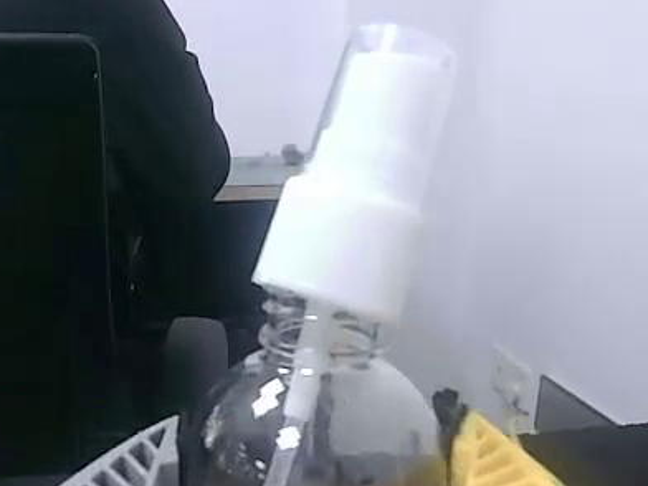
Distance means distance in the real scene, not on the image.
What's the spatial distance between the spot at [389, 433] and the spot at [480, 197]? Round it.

140 cm

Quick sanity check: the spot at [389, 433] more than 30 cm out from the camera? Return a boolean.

False

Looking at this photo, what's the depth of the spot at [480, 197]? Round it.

148 cm

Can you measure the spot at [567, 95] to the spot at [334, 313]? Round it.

118 cm

